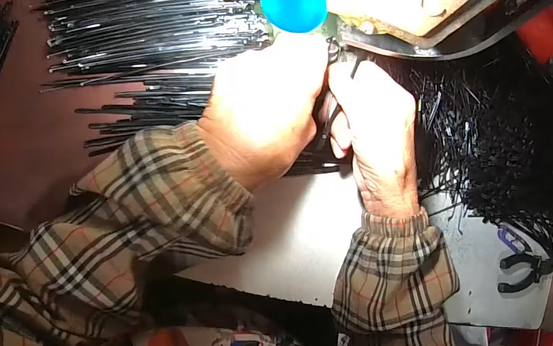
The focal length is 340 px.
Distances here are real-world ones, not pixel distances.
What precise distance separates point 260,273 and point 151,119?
175 millimetres

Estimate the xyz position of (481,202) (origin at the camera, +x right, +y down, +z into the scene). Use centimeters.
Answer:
(25.2, 3.0, 36.0)

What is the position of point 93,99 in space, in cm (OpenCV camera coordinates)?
(-17.6, -7.5, 29.3)

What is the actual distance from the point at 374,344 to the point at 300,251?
0.117 metres

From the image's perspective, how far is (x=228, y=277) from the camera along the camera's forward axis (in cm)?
29.9

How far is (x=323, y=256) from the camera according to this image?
323mm

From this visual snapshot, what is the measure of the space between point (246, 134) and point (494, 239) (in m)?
0.368

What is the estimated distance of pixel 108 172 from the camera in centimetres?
19.2

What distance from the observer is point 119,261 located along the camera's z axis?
0.636 feet

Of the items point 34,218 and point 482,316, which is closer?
point 34,218

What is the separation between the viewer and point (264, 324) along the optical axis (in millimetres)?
399

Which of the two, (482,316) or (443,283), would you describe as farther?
(482,316)

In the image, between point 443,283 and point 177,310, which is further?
point 177,310

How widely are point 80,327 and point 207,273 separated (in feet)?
0.420

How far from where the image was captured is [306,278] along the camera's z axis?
31.7 centimetres

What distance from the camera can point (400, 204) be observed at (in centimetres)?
25.6

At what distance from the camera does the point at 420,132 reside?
0.352m

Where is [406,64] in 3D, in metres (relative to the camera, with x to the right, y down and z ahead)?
(0.150, -0.124, 0.356)

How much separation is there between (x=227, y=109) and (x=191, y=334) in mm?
243

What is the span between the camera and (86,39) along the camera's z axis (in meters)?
0.281

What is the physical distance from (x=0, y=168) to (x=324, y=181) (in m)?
0.331
